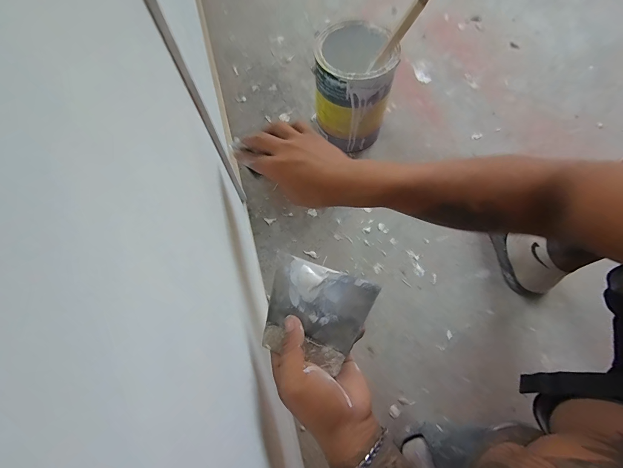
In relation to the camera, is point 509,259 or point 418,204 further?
point 509,259

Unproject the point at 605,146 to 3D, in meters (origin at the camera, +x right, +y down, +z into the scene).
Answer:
(0.733, -0.218, 0.722)

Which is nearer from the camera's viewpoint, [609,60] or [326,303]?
[326,303]

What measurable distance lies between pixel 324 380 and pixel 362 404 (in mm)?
45

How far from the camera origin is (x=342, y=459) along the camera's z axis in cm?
24.5

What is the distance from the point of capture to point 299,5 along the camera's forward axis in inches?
36.73

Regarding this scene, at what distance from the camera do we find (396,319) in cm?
56.2

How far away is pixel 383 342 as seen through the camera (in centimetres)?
54.3

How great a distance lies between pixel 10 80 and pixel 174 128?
0.845 feet

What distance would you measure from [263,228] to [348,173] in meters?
0.358

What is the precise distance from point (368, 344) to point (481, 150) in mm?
559

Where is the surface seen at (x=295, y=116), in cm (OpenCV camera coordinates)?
(-4.2, -31.1, 77.0)

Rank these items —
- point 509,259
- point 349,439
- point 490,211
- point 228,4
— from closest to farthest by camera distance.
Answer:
point 349,439 → point 490,211 → point 509,259 → point 228,4

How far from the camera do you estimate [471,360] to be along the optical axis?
542 mm

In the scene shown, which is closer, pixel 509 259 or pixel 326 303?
pixel 326 303

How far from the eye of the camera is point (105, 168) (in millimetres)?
567

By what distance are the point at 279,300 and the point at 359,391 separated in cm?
11.5

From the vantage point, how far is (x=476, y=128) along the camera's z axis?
29.85 inches

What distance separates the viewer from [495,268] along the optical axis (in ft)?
1.983

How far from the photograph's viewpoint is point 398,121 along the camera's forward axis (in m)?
0.737

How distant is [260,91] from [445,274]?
2.196ft

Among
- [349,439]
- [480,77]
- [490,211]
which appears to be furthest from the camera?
[480,77]

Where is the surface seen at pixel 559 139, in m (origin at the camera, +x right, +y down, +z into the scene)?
(0.625, -0.238, 0.730)
